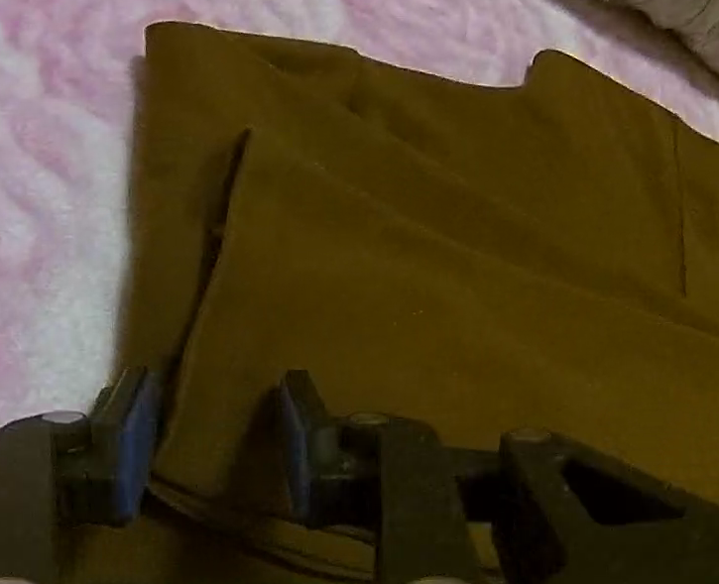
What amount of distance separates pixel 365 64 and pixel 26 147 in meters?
0.114

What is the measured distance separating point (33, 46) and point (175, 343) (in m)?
0.113

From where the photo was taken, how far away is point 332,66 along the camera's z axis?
0.761ft

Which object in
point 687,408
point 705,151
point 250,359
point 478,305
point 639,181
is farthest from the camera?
point 705,151

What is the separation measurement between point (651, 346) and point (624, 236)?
4.9 cm

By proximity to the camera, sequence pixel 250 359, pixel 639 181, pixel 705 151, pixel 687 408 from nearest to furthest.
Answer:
pixel 250 359, pixel 687 408, pixel 639 181, pixel 705 151

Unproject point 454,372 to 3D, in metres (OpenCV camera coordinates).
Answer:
(0.027, 0.022, 0.204)

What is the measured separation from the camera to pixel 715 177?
0.349 meters

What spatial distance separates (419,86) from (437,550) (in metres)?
0.204

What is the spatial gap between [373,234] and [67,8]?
127 millimetres

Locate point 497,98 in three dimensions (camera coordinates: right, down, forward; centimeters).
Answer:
(5.5, -7.4, 27.9)

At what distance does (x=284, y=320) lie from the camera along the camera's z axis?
0.601 feet

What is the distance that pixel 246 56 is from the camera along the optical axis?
0.699ft

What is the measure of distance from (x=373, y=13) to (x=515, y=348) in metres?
0.156

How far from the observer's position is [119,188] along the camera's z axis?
7.98 inches

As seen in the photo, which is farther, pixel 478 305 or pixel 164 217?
pixel 478 305

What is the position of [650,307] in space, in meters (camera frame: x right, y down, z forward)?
(0.112, 0.008, 0.267)

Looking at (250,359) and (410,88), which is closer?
(250,359)

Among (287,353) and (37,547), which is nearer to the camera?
(37,547)

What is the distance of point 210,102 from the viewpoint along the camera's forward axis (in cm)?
20.1

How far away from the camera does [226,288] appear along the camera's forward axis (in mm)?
179

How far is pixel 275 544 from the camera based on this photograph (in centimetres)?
16.2

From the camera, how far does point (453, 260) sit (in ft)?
0.724
